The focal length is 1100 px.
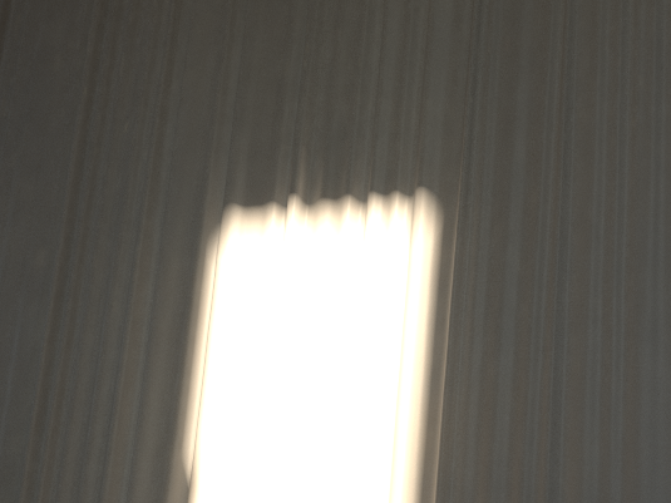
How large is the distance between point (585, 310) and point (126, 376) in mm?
3626

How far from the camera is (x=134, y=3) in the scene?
1001cm

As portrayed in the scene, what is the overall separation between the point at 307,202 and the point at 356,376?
151cm

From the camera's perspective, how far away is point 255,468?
795cm

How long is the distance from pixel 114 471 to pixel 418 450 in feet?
8.16

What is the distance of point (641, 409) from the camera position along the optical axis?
22.2 ft

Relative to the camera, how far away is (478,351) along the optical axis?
7451mm

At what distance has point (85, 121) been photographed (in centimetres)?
982

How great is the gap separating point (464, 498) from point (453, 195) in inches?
86.7

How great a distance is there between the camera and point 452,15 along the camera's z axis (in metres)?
8.54

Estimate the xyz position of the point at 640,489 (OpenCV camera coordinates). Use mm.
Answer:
(1884, 1452, 6579)

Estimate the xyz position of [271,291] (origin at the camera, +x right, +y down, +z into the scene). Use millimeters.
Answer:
(-476, 307, 8411)

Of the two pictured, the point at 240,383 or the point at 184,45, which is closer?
the point at 240,383

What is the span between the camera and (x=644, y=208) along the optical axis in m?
7.27

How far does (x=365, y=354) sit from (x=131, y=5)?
3.99 metres

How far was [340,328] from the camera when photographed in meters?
7.99

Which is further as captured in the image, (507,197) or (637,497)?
(507,197)

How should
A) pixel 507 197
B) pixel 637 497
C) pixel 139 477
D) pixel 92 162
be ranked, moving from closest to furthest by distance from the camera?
1. pixel 637 497
2. pixel 507 197
3. pixel 139 477
4. pixel 92 162

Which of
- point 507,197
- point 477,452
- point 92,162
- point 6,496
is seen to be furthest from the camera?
point 92,162

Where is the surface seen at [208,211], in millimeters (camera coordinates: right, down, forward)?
(-975, -291, 8895)

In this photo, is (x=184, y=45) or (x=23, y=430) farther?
(x=184, y=45)

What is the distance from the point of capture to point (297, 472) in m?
7.73

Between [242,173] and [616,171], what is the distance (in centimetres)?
294
